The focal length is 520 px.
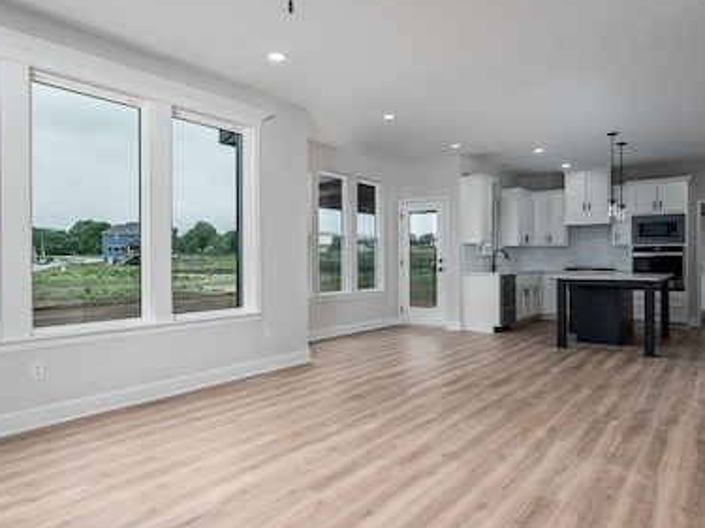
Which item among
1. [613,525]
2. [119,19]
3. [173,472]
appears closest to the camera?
[613,525]

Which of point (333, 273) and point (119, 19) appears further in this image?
point (333, 273)

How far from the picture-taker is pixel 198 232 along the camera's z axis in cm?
477

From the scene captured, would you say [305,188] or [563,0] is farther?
[305,188]

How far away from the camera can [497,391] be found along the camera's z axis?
4321mm

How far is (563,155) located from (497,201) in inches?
56.4

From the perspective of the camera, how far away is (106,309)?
4.10 metres

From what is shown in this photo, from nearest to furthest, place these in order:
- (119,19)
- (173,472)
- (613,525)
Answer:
(613,525)
(173,472)
(119,19)

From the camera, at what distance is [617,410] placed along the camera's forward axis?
3.77m

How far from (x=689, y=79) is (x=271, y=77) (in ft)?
12.3

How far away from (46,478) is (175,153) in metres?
2.75

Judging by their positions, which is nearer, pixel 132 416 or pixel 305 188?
pixel 132 416

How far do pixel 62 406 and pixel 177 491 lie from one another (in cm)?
158

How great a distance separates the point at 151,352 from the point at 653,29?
4410mm

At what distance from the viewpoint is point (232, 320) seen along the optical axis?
4.85 metres

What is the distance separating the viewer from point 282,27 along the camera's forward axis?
143 inches

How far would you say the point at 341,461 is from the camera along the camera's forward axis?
290 centimetres

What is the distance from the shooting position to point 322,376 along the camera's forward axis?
495 centimetres

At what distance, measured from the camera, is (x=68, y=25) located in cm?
368

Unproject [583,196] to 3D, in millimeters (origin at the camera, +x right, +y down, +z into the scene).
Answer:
(4013, -1175, 8906)

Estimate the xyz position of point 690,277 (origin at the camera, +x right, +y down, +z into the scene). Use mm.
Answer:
(5435, 207, 8219)

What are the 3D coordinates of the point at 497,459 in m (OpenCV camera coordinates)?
(0.81, 1.08, 2.88)

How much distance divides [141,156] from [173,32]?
1038mm
